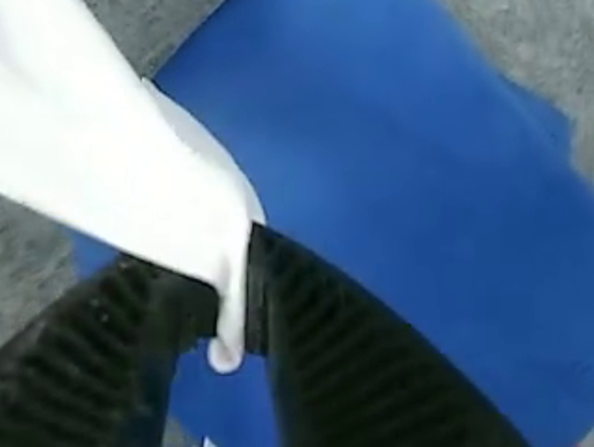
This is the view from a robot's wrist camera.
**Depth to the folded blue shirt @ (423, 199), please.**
10.6in.

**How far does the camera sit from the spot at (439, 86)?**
10.6in.

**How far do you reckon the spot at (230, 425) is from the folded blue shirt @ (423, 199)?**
3.5in.

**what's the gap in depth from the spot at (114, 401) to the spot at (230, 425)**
6.4in.

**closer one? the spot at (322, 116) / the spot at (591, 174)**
The spot at (322, 116).

